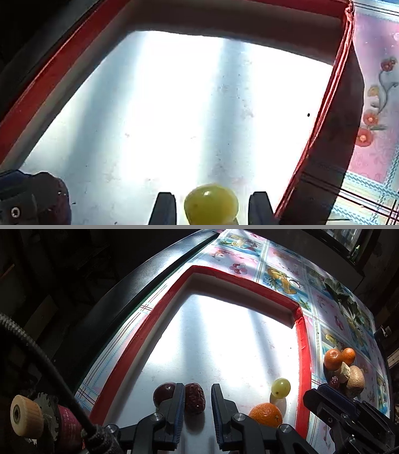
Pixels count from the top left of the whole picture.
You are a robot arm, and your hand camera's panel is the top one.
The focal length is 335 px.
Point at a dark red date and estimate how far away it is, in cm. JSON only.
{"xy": [56, 203], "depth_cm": 17.1}
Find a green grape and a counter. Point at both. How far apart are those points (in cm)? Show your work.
Green grape: pixel (210, 208), depth ≈ 15.2 cm
Counter: pixel (393, 53), depth ≈ 19.9 cm
Difference across the image ≈ 15.1 cm
Depth difference = 19.9 − 15.2 = 4.7 cm
Distance = √(difference across the image² + depth difference²) = √(15.1² + 4.7²) = 15.8 cm
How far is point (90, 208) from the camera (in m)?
0.189
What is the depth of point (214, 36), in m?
0.249
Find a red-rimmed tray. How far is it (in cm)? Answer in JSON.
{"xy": [322, 106], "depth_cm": 15.5}
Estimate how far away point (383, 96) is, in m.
0.184
